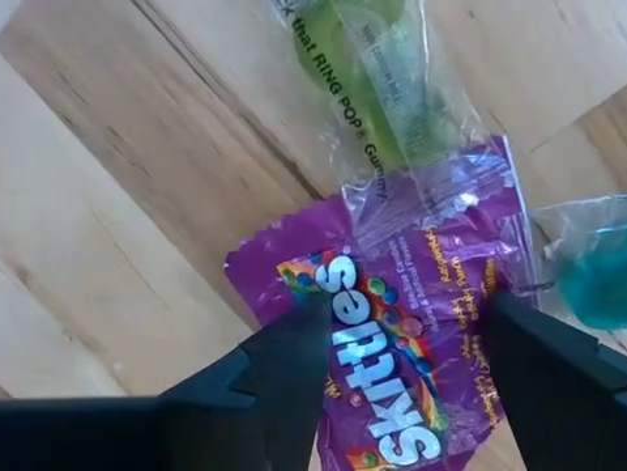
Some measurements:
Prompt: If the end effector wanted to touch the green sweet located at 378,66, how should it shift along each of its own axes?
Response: left 0.9 cm, up 5.8 cm, forward 0.2 cm

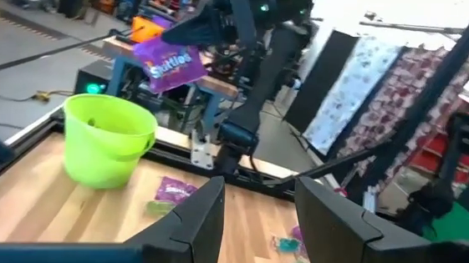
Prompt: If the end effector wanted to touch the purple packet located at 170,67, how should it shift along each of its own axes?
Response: left 10.6 cm, up 2.6 cm, forward 29.1 cm

